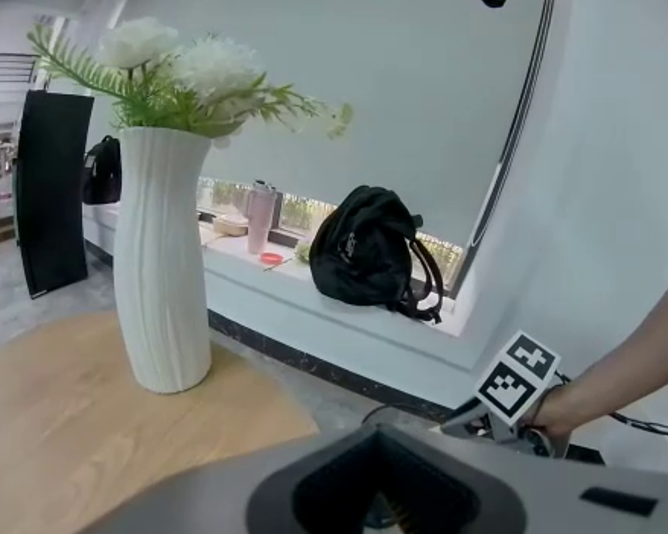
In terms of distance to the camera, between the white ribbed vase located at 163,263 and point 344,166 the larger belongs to point 344,166.
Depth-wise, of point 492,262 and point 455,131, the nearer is point 492,262.
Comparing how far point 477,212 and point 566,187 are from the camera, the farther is point 477,212.
